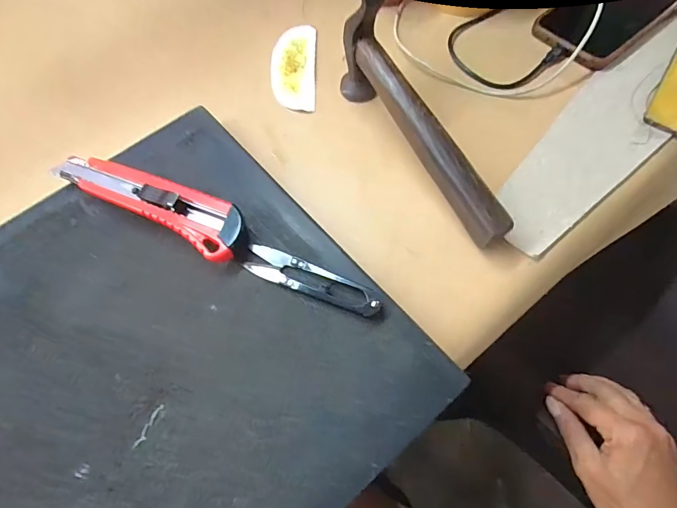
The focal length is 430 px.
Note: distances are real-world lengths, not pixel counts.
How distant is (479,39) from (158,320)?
367 mm

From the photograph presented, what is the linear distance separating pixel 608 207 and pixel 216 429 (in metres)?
0.32

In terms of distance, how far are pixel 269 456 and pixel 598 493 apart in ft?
0.79

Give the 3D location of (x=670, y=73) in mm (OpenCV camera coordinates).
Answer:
(286, -156, 370)

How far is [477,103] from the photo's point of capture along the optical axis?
14.92 inches

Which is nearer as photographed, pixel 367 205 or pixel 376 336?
pixel 376 336

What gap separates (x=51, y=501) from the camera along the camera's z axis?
230 mm

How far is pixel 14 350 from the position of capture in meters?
0.27

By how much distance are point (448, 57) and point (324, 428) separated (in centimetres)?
33.1

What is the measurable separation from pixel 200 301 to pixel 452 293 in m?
0.17

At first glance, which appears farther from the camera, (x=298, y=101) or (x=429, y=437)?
(x=429, y=437)

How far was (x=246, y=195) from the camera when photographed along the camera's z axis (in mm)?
316

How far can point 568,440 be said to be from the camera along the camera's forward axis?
0.33 meters

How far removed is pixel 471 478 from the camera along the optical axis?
101.3 cm

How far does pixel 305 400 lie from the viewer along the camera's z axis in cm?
25.3

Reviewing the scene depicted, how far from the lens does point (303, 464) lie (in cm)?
23.8

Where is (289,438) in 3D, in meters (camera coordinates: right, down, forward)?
(-0.028, 0.105, 0.246)

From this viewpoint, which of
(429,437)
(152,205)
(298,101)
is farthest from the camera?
(429,437)

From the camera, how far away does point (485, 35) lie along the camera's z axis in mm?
401

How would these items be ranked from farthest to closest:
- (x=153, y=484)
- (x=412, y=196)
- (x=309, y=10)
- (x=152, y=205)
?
(x=309, y=10) > (x=412, y=196) > (x=152, y=205) > (x=153, y=484)

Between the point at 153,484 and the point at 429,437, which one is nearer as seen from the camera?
the point at 153,484

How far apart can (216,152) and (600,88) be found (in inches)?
12.86

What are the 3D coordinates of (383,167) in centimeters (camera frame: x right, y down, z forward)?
(3.7, -7.2, 35.8)
